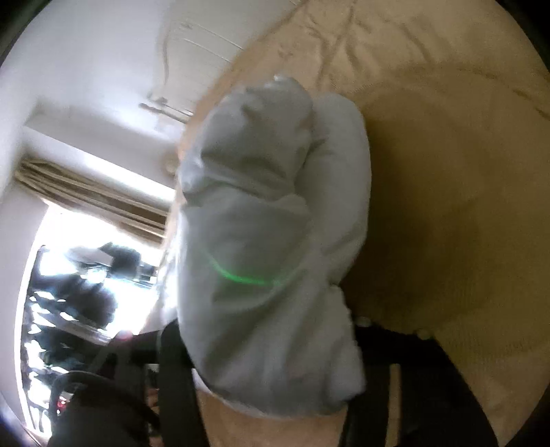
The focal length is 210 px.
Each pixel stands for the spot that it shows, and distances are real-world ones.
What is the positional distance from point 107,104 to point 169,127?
67.6cm

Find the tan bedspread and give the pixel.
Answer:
(447, 172)

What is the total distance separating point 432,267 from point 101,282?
5.343 ft

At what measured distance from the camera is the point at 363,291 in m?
0.146

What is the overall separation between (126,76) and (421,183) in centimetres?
193.3

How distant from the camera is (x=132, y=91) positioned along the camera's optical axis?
3.925 ft

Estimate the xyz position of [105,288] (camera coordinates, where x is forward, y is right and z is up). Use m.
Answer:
(1.076, -1.113, -0.436)

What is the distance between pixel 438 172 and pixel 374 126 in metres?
0.088

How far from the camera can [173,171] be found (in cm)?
176.3

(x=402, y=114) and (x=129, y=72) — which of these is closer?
(x=402, y=114)

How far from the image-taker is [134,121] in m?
1.440

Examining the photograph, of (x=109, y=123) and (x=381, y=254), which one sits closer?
(x=381, y=254)

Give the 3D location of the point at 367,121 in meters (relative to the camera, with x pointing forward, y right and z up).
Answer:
(0.189, 0.108, 0.112)

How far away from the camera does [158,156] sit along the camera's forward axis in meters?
1.692

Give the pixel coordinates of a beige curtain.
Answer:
[89, 193]

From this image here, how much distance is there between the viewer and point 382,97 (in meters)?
0.178

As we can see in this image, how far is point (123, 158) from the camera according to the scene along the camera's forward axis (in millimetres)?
1506

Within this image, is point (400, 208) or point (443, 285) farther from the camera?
point (400, 208)

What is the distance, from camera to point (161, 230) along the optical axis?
173.9cm
